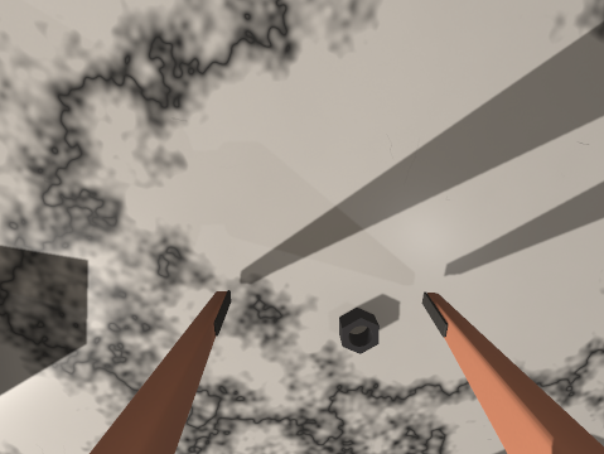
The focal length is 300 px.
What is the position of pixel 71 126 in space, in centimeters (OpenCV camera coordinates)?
(-8.3, -3.6, 10.9)

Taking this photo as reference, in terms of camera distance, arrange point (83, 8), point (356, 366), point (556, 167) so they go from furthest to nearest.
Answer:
point (356, 366), point (556, 167), point (83, 8)

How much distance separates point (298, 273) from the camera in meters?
0.13

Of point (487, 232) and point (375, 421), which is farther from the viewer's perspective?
point (375, 421)

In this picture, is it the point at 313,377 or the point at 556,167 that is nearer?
the point at 556,167

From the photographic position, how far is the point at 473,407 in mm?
157

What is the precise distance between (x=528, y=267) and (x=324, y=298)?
92 mm

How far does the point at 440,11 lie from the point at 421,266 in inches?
3.77

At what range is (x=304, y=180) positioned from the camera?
118 millimetres

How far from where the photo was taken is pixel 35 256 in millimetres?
123

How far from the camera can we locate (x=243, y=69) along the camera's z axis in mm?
105

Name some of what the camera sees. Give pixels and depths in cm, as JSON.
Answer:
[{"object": "nut", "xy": [363, 337], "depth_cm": 13.7}]

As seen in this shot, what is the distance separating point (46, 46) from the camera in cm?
10.1

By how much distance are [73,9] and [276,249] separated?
10.6 centimetres

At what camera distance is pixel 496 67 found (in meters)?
0.11

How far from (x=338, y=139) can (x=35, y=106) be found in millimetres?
108

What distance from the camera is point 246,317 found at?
0.14 meters

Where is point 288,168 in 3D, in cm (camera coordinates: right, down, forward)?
(-0.5, -2.3, 11.6)
